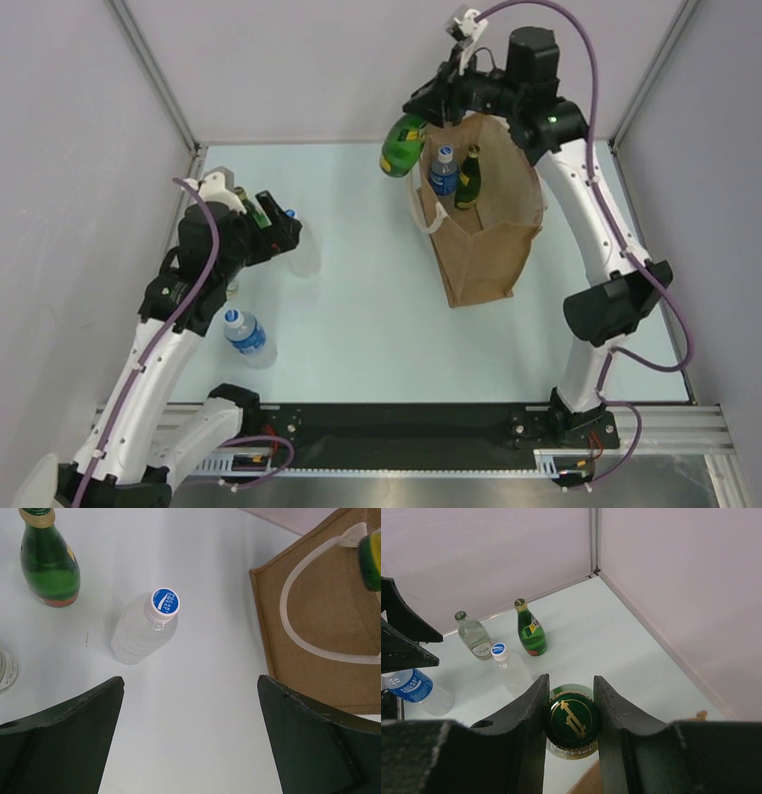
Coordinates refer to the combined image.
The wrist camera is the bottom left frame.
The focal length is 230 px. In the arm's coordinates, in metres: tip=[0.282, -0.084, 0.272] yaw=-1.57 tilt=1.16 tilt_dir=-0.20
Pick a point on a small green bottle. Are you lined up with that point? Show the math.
Small green bottle: at (49, 563)
Going straight down, the gripper lands at: (126, 698)
Offset right in the image ≈ -0.113 m
Offset up in the image ≈ 0.144 m
Image right, in the arm's axes = (cos(yaw), sin(yaw)) = (cos(-1.57), sin(-1.57)) = (0.001, -1.000)
Image up, in the arm's axes = (-sin(yaw), cos(yaw)) = (1.000, 0.001)
Move = offset right × image right + offset up × image up = -0.113 × (0.001, -1.000) + 0.144 × (1.000, 0.001) = (0.144, 0.113) m
Target = tip + move = (0.282, -0.084) + (0.144, 0.113) = (0.426, 0.029) m
Length of the move = √(0.144² + 0.113²) = 0.183 m
Lined up (within 0.02 m)? 0.183 ≥ 0.02, so no
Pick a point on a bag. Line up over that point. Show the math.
Bag: at (324, 639)
Going straight down, the gripper lands at: (126, 698)
Offset right in the image ≈ 0.287 m
Offset up in the image ≈ 0.090 m
Image right, in the arm's axes = (cos(yaw), sin(yaw)) = (cos(-1.57), sin(-1.57)) = (0.001, -1.000)
Image up, in the arm's axes = (-sin(yaw), cos(yaw)) = (1.000, 0.001)
Move = offset right × image right + offset up × image up = 0.287 × (0.001, -1.000) + 0.090 × (1.000, 0.001) = (0.090, -0.287) m
Target = tip + move = (0.282, -0.084) + (0.090, -0.287) = (0.372, -0.371) m
Length of the move = √(0.090² + (-0.287)²) = 0.301 m
Lined up before moving (within 0.02 m)? 0.301 ≥ 0.02, so no
